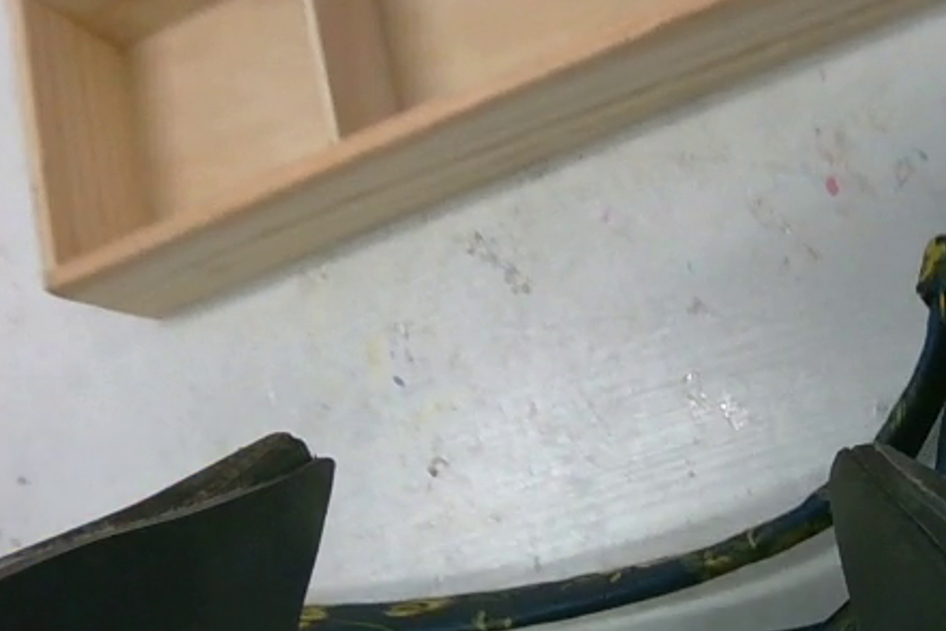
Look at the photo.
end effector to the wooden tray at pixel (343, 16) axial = 19 cm
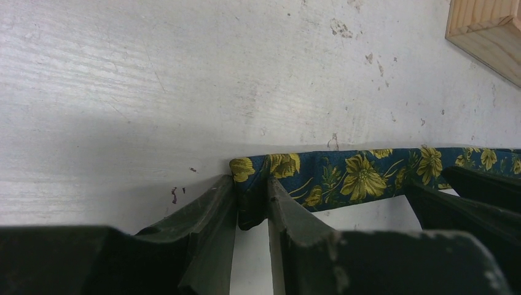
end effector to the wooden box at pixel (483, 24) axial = 15 cm
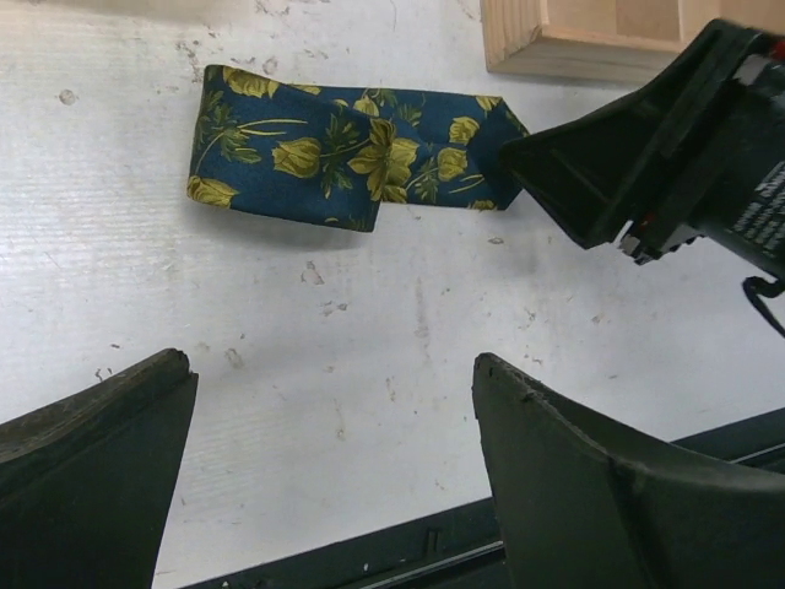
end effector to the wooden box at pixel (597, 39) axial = 22 cm
